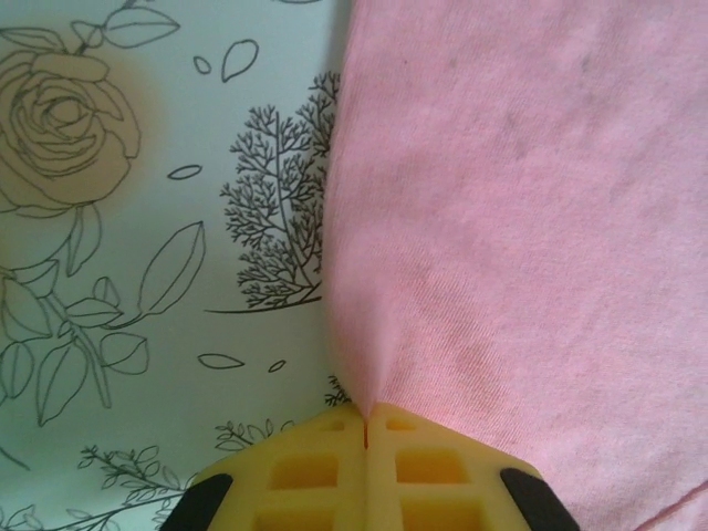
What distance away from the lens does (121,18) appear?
0.236 feet

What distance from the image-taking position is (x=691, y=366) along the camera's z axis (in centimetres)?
10.8

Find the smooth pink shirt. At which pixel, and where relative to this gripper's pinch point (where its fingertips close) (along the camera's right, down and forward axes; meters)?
[520,198], offset (0.033, -0.049, -0.003)

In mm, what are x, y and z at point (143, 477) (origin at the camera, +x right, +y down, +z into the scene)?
(-45, 44, 89)

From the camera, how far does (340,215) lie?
8.4 centimetres

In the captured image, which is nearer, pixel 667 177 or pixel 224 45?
pixel 224 45

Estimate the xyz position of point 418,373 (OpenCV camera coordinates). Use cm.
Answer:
(1.3, 2.3, 9.3)

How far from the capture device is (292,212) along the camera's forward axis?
3.28 inches

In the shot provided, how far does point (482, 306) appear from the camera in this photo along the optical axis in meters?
0.09

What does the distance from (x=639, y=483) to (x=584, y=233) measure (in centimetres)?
7.2

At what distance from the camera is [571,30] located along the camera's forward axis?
3.36 inches

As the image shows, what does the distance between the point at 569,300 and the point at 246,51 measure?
0.279 ft

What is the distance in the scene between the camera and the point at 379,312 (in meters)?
0.09

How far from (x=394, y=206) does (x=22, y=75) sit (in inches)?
2.66

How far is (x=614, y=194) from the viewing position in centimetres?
9.5

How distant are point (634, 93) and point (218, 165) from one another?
8.7 centimetres

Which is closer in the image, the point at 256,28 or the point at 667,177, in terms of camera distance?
the point at 256,28
